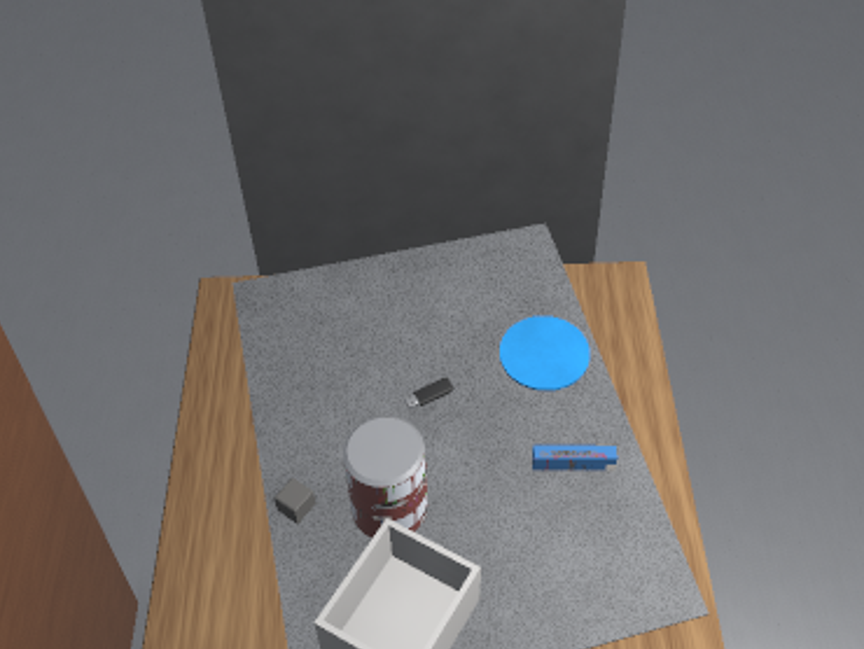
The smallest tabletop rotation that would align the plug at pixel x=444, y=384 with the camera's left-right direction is 28°.
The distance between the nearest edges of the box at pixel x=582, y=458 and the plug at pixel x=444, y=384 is 115 millimeters.
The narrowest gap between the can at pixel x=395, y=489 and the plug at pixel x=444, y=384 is 78 millimeters.
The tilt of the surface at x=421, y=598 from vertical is 90°.
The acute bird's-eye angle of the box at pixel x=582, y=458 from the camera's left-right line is 2°.
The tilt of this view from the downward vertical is 38°.
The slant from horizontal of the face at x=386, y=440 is 0°.
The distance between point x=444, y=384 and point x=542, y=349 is 117 millimeters.
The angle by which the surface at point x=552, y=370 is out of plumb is 90°.
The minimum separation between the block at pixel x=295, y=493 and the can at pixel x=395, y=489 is 35 millimeters.
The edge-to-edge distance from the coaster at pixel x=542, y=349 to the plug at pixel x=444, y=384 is 60 millimeters.
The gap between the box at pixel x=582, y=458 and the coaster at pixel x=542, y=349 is 82 millimeters.
